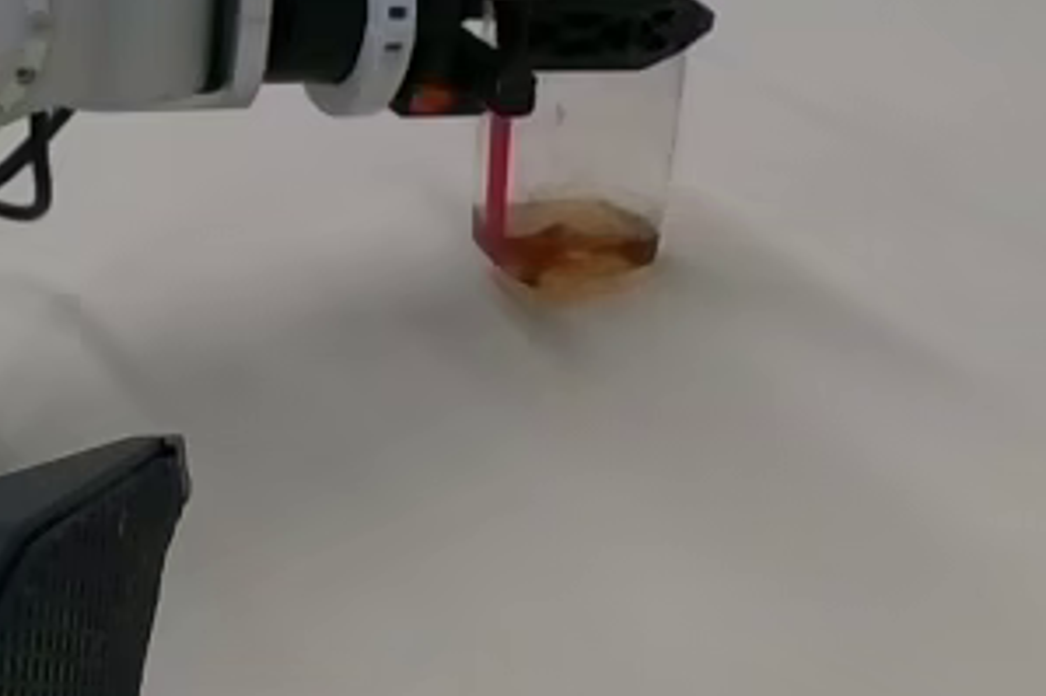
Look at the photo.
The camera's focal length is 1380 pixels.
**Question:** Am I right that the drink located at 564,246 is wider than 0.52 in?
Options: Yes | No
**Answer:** Yes

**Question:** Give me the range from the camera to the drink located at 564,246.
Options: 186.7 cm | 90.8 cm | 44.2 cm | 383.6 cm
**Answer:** 44.2 cm

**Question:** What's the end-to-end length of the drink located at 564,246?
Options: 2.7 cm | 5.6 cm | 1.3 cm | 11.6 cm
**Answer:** 5.6 cm

